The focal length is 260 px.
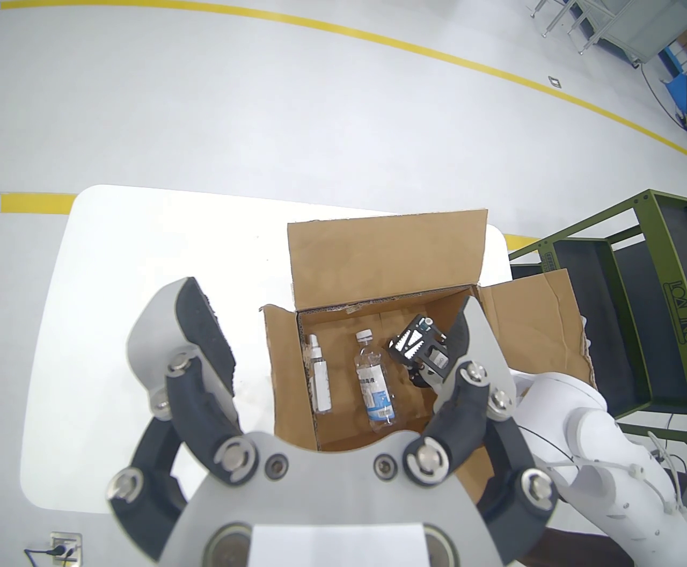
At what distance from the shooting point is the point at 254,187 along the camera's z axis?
1.239m

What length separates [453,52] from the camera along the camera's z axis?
1.857 metres

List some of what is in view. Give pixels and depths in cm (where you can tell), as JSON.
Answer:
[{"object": "white spray bottle", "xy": [321, 378], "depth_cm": 46.0}, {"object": "clear plastic bottle", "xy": [374, 387]}, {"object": "green metal rack", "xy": [633, 300]}]

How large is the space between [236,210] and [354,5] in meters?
2.291

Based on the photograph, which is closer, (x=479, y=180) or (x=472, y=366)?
(x=472, y=366)

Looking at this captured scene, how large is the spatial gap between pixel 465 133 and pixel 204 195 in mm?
1789

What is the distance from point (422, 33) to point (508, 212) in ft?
5.117

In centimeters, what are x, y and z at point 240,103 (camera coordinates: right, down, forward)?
(-50.6, -97.6, 133.4)

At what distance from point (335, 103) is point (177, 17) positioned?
110.1 centimetres

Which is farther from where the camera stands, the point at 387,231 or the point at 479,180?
the point at 479,180

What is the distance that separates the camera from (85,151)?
1099mm

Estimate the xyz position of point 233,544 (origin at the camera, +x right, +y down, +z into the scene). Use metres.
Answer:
(-0.020, 0.050, 0.046)

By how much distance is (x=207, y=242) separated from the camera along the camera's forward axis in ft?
1.694

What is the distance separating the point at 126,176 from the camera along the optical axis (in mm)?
1116

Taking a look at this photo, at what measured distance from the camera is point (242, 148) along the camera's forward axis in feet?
4.179

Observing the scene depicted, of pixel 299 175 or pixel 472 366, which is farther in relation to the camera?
pixel 299 175

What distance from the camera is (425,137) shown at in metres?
1.561

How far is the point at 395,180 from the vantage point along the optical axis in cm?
143.1
